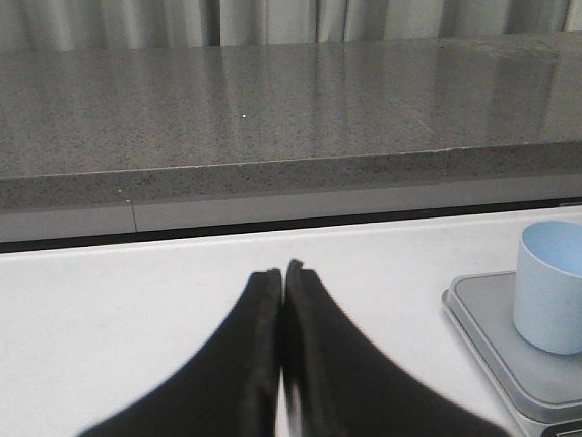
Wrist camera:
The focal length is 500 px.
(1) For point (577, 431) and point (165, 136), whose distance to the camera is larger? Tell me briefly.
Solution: Probably point (165, 136).
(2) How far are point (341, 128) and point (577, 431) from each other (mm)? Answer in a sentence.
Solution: That's roughly 414 mm.
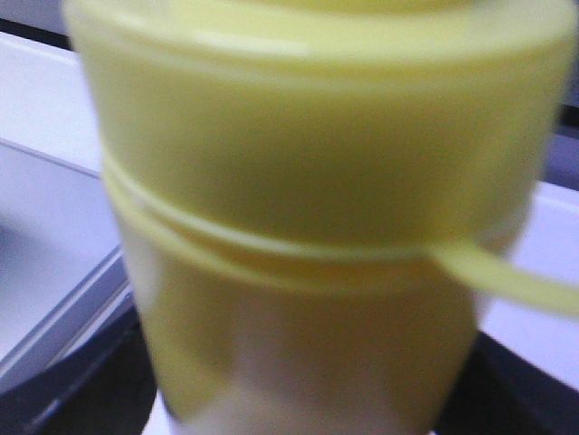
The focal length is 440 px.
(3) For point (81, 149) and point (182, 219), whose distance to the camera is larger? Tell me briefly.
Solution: Probably point (81, 149).
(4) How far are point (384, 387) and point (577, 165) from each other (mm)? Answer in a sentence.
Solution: That's roughly 288 mm.
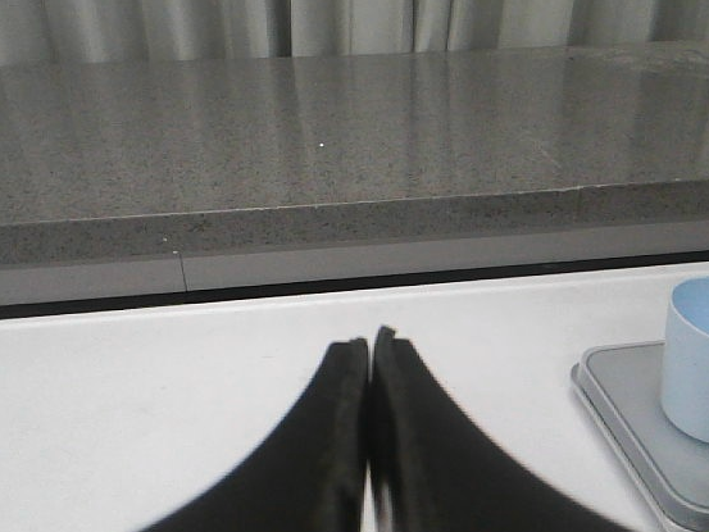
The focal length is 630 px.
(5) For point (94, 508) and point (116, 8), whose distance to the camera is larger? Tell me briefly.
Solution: Probably point (116, 8).
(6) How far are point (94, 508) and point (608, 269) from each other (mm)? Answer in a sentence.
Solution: That's roughly 506 mm.
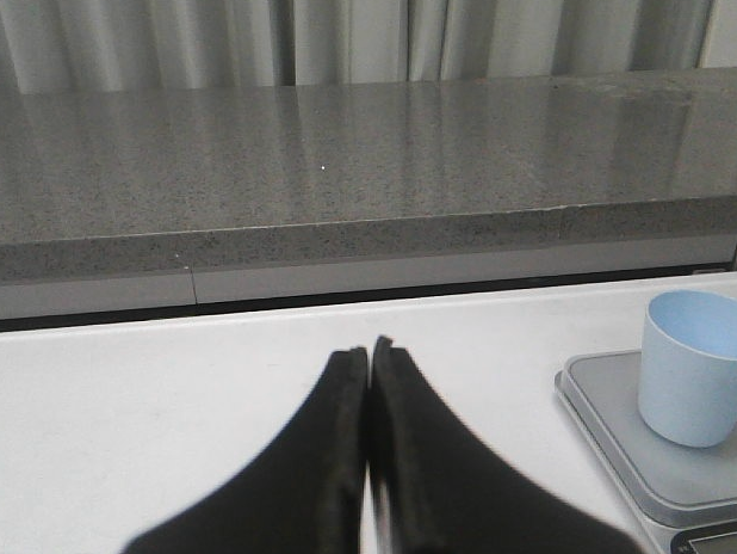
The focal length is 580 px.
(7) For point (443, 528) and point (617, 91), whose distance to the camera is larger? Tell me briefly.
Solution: Probably point (617, 91).
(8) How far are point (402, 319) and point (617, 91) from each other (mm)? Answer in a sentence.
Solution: That's roughly 682 mm.
